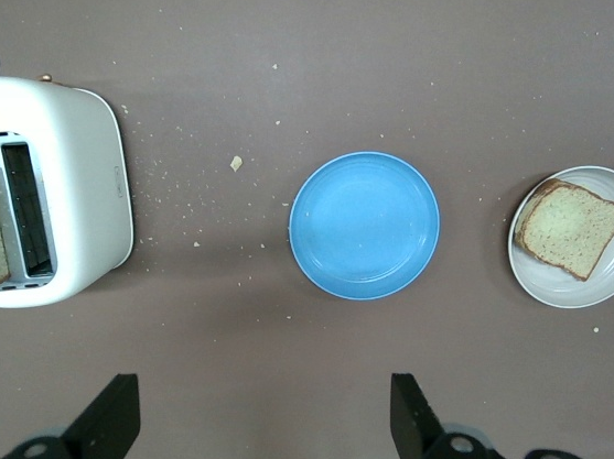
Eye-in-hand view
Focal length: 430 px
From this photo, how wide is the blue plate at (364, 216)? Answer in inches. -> 8 inches
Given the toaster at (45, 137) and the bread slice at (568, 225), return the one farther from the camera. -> the bread slice
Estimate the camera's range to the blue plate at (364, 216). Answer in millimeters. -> 579 millimeters
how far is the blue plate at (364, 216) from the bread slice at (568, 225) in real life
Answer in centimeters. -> 27 centimeters
